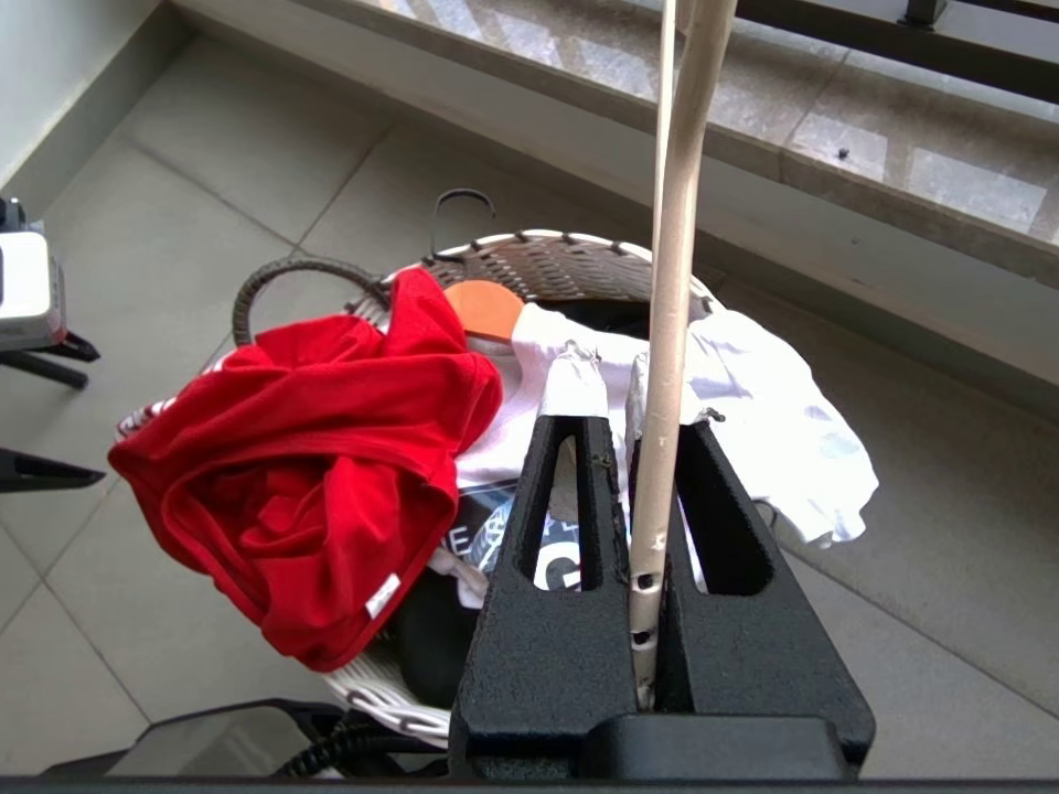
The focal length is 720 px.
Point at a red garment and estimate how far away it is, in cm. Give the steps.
Pixel: (289, 470)
Edges: (208, 573), (471, 353)
Size in the image = sqrt((471 - 208)**2 + (573 - 353)**2) = 343 px
True size ~ 20.6 cm
Distance = focal length * true size / size in the image = 720 * 20.6 / 343 = 43.2 cm
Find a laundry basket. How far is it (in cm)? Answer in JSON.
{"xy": [558, 266], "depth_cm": 52.5}
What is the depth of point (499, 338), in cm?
48.8
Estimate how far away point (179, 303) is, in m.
1.108
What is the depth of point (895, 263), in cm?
59.1
